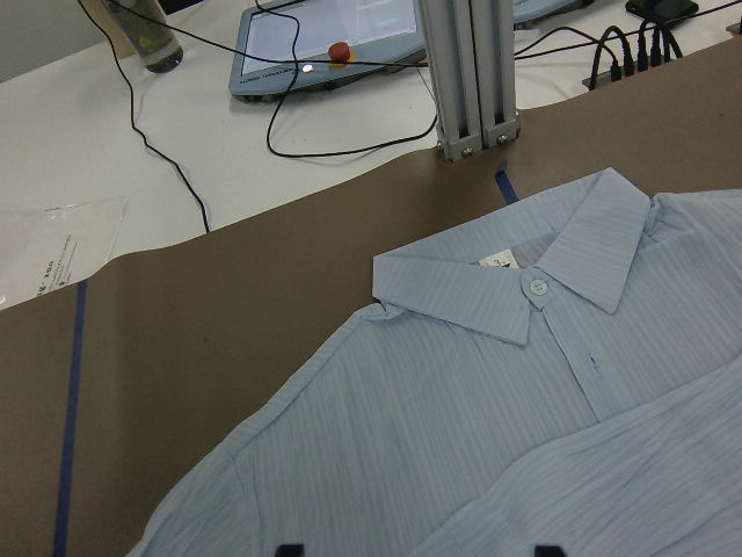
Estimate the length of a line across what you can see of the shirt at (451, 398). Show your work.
Real size: about 18.1 cm
Edge pixels: (374, 269), (498, 477)
Size in the image = sqrt((498 - 374)^2 + (477 - 269)^2) = 242 px
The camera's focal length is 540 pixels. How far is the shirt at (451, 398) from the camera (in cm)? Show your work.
Depth = focal length * real size / size in the image = 540 * 18.1 / 242 = 40.4 cm
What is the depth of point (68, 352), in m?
0.473
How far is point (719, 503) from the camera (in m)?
0.292
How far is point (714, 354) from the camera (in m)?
0.339
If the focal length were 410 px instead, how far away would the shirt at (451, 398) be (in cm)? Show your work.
Depth = focal length * real size / size in the image = 410 * 18.1 / 242 = 30.7 cm
